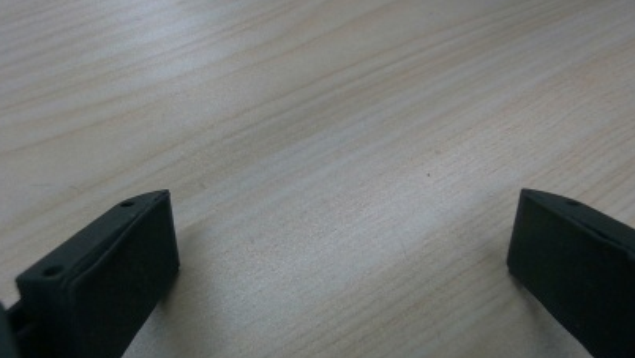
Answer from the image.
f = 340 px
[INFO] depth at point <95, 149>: 12 centimetres
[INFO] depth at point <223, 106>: 12 centimetres
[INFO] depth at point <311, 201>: 11 centimetres
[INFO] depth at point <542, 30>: 15 centimetres
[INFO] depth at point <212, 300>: 9 centimetres
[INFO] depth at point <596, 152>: 12 centimetres
